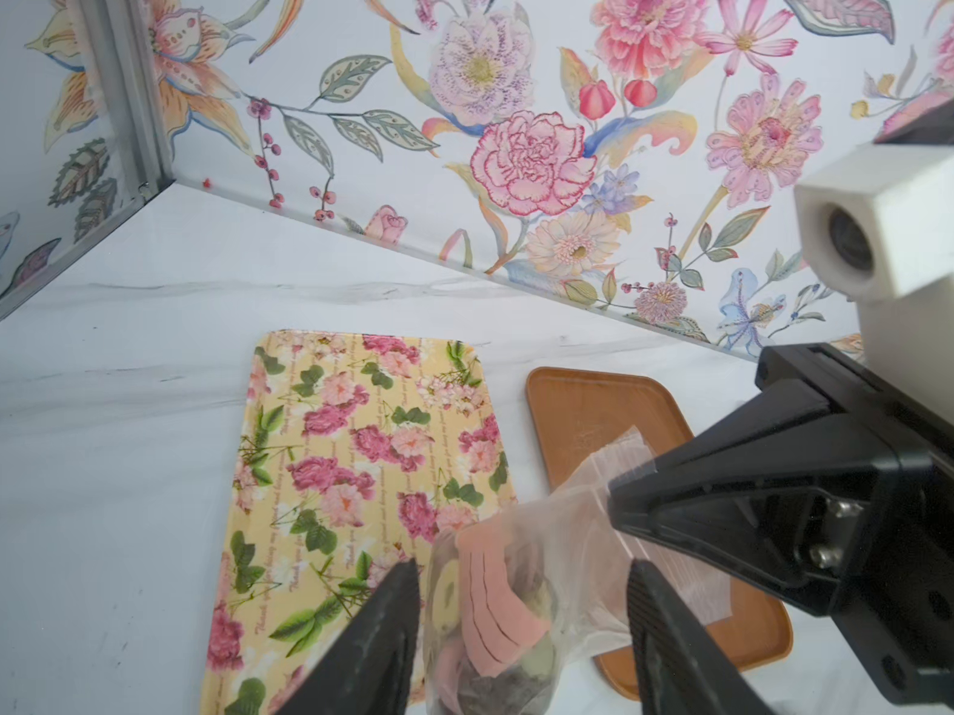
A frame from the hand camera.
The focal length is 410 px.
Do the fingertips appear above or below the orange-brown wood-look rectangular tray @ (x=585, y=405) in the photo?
Below
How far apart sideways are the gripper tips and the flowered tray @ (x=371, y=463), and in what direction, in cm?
Left 13 centimetres
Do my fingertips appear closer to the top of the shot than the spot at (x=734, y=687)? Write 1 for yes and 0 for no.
1
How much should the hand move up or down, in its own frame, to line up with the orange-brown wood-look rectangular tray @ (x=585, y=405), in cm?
Down 18 centimetres
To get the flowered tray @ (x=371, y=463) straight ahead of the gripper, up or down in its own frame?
Down
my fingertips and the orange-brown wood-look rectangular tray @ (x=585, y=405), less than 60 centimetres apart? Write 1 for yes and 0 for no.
1
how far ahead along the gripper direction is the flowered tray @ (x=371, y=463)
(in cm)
21 centimetres
